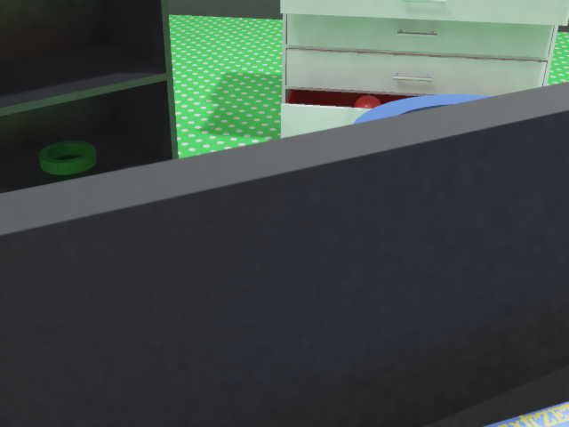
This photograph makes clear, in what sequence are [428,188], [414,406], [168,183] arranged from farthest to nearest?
[414,406] > [428,188] > [168,183]

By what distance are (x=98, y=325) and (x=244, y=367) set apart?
30 millimetres

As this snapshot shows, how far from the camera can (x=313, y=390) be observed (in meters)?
0.138

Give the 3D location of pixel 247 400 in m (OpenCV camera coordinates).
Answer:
(-0.007, 0.034, 0.131)

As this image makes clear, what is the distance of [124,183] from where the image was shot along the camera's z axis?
4.23 inches

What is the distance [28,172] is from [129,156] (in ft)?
0.636

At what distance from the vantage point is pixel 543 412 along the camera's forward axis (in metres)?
0.140

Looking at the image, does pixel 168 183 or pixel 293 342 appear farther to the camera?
pixel 293 342

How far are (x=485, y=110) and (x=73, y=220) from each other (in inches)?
3.14

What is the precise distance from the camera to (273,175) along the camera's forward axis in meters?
0.111

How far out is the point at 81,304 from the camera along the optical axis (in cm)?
10.5

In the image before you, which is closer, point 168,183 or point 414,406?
point 168,183

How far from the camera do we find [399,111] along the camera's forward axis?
27.4cm

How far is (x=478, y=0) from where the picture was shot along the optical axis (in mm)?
1693

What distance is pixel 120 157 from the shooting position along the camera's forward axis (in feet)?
4.650

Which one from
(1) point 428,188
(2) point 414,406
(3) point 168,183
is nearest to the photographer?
(3) point 168,183

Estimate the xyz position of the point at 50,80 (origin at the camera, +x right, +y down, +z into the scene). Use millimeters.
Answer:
(-412, -234, 1252)

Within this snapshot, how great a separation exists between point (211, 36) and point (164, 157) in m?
1.609

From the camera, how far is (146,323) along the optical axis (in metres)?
0.112

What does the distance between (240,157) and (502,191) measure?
0.054 m

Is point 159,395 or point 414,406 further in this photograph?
point 414,406

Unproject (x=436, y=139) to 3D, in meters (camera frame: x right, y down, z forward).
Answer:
(0.026, -0.013, 0.123)
